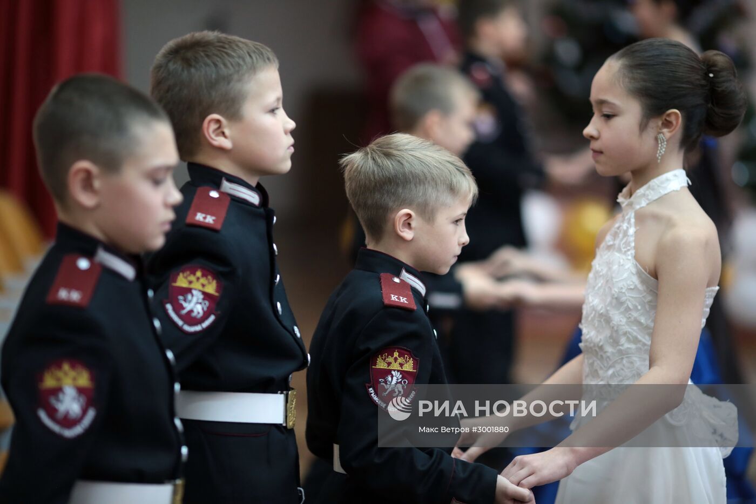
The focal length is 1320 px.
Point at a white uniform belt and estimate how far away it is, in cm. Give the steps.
Pixel: (232, 407)
Edges: (176, 404), (285, 409)
Apparent size = sqrt((285 - 176)^2 + (409 - 404)^2) = 109 px
Physical size ≈ 11.4 cm
Depth = focal length * physical size / apparent size = 1320 * 11.4 / 109 = 138.1 cm
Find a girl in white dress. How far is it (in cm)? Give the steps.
Pixel: (647, 292)
Edges: (625, 500), (674, 42)
Apparent size = sqrt((674 - 625)^2 + (500 - 42)^2) = 461 px
Physical size ≈ 50.9 cm
Depth = focal length * physical size / apparent size = 1320 * 50.9 / 461 = 145.7 cm
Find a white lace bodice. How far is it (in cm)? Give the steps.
Pixel: (636, 317)
Edges: (618, 196), (670, 422)
Apparent size = sqrt((670 - 618)^2 + (422 - 196)^2) = 232 px
Physical size ≈ 25.9 cm
Depth = focal length * physical size / apparent size = 1320 * 25.9 / 232 = 147.4 cm
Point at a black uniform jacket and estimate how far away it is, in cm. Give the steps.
Pixel: (224, 290)
Edges: (202, 165), (243, 390)
Apparent size = sqrt((243 - 202)^2 + (390 - 165)^2) = 229 px
Physical size ≈ 23.5 cm
Depth = focal length * physical size / apparent size = 1320 * 23.5 / 229 = 135.5 cm
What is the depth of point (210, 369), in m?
1.35
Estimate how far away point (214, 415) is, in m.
1.36
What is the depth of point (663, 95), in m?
1.44
